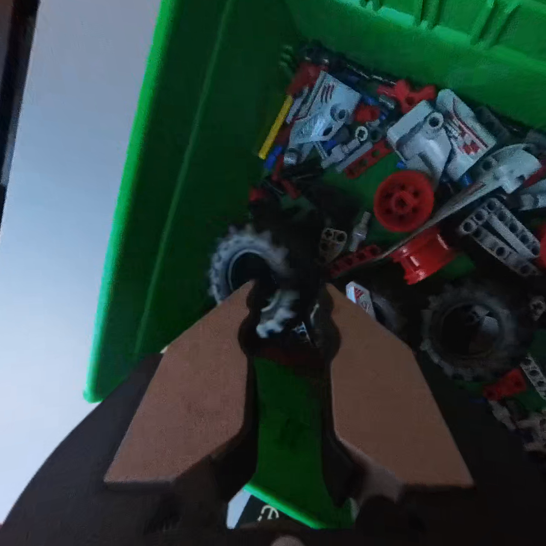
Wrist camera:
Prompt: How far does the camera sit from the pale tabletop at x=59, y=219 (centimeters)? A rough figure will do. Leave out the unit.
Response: 28

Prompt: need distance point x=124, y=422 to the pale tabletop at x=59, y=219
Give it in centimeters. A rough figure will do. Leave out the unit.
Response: 26

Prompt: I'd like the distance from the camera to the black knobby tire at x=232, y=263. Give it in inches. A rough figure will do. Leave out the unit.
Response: 7

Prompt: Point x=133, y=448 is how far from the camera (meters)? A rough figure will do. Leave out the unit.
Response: 0.07

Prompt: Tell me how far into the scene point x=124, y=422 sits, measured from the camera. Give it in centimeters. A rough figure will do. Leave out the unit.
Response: 7

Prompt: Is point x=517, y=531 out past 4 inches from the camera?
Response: Nope

